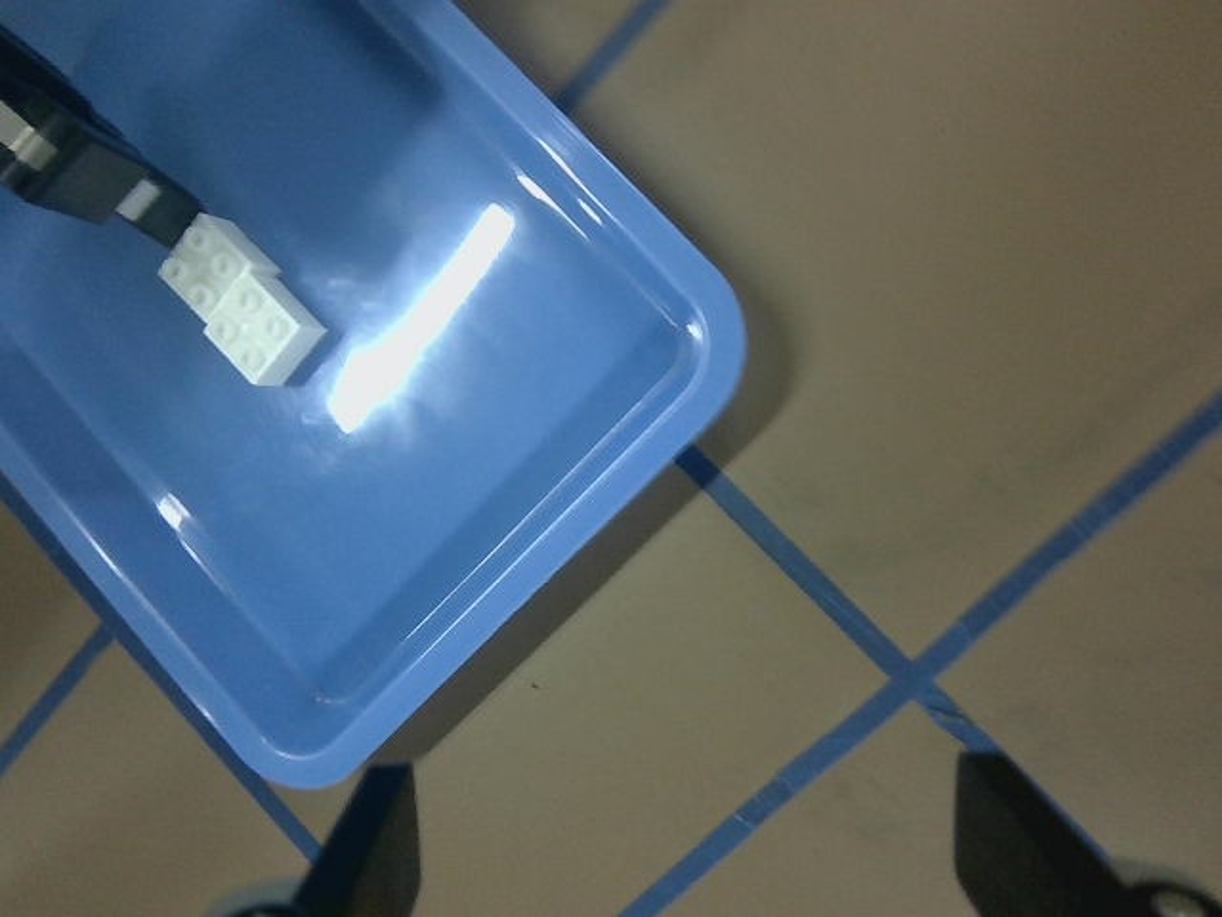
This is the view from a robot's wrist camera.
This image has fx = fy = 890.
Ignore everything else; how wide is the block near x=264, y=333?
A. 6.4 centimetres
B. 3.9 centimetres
B

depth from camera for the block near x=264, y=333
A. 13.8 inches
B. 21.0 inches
A

